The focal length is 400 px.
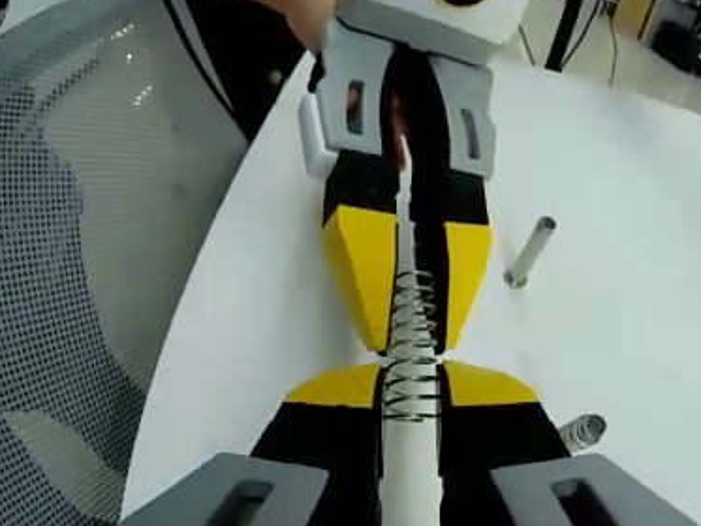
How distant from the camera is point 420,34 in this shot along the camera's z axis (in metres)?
0.144

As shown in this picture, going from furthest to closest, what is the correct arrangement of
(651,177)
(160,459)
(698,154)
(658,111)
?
1. (658,111)
2. (698,154)
3. (651,177)
4. (160,459)

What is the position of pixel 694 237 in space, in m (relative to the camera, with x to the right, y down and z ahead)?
(0.346, -0.008, 0.294)

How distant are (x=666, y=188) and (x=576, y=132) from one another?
0.131m

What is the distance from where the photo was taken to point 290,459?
0.070 metres

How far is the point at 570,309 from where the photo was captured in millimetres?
244

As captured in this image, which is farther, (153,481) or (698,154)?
(698,154)

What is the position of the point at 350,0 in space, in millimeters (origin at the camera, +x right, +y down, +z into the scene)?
(-2, -102, 132)

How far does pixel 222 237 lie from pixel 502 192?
0.227 metres

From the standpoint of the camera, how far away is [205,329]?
22.4 cm

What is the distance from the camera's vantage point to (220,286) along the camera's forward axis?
0.243 metres

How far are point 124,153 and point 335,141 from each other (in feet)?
0.569

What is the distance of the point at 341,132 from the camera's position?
5.37 inches

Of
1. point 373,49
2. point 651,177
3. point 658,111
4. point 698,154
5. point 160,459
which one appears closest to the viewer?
point 373,49

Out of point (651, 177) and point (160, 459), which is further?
point (651, 177)

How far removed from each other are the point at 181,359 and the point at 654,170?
1.657 ft

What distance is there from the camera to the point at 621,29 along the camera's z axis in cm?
315.1

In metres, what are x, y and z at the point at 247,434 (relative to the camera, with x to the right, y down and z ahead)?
(-0.054, 0.090, 0.189)

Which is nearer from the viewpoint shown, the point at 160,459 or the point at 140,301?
the point at 160,459

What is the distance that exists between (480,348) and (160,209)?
0.227 m

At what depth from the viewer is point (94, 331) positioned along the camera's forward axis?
7.87 inches

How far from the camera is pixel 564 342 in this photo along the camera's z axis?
227 mm

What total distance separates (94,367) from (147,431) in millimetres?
50
